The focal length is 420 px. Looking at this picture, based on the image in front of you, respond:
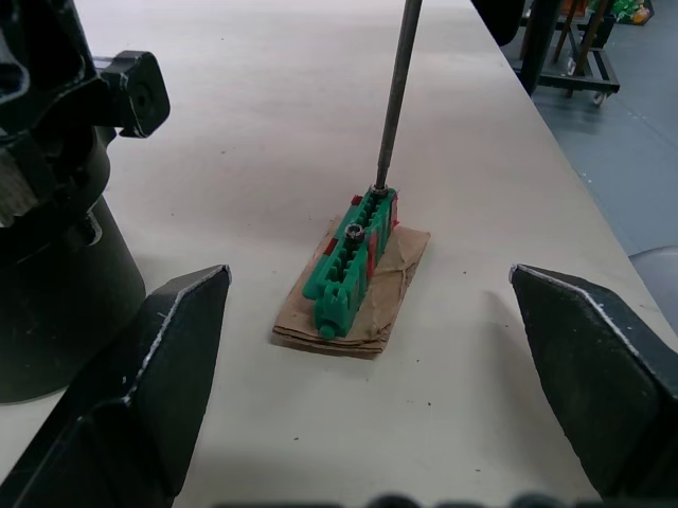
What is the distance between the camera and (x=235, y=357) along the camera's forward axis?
9.8 cm

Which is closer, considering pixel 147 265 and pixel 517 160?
pixel 147 265

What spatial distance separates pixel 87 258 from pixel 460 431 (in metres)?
0.08

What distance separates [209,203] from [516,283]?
9.7cm

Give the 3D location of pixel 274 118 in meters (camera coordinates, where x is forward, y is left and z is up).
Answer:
(0.183, 0.028, 0.059)

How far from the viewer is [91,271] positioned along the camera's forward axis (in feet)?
0.28

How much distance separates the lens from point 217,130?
175 mm

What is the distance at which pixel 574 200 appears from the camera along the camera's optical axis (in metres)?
0.14

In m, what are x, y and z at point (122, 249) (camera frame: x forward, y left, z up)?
(0.097, 0.050, 0.001)

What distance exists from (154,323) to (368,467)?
0.158 feet

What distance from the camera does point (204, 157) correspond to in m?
0.16

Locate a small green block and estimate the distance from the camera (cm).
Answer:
[352, 258], 10.0 cm

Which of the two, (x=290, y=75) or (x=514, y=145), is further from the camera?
(x=290, y=75)

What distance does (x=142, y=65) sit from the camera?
71mm

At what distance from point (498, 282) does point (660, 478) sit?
0.205ft

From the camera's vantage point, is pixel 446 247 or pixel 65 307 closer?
pixel 65 307

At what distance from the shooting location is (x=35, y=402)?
89 mm

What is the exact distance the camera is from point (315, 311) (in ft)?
0.31
